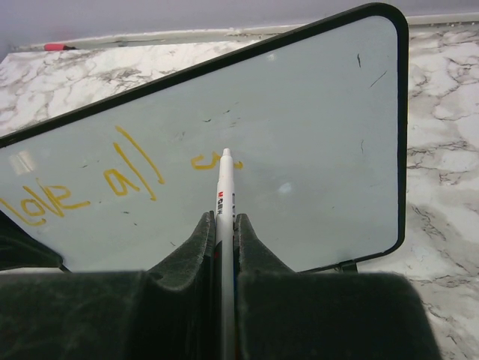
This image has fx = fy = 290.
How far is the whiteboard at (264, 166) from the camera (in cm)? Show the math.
True size ≈ 27.8 cm
Edges: (43, 243), (404, 119)
Apparent size = √((404 - 43)² + (243 - 119)²) = 382 px
Depth = focal length × true size / apparent size = 290 × 27.8 / 382 = 21.1 cm
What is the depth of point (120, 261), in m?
0.25
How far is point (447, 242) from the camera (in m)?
0.28
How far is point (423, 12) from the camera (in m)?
0.42
